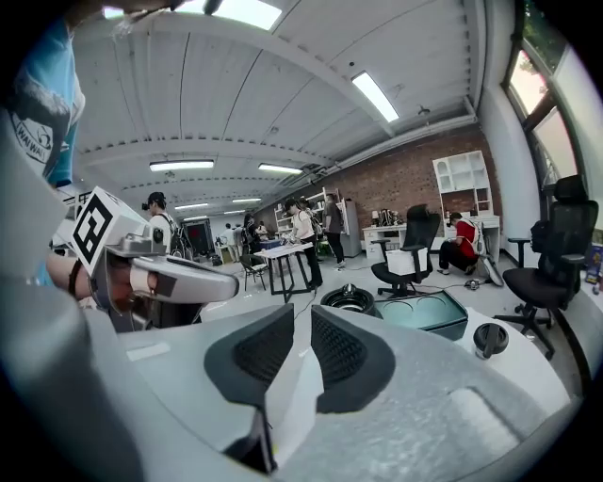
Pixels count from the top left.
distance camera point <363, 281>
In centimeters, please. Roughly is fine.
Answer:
~210cm
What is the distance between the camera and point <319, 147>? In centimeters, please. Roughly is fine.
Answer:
~301cm
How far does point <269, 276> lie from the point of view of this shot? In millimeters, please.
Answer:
~2216mm
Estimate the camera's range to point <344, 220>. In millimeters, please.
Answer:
~3304mm
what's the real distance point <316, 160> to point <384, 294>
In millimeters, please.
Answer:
~3396mm
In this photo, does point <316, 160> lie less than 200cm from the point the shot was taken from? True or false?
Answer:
false
